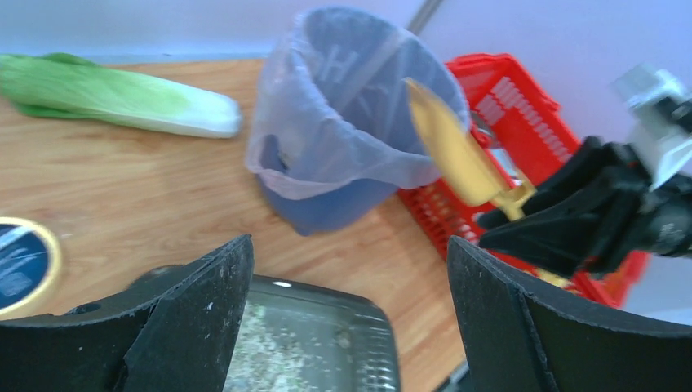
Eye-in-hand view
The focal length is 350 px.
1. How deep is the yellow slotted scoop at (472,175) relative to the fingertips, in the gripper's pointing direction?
Around 8.8 centimeters forward.
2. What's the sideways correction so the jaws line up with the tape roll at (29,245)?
Roughly 34.6 centimeters to the left.
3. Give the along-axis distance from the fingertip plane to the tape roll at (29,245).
It's 11.6 centimeters.
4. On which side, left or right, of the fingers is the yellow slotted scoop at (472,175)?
Should be right.
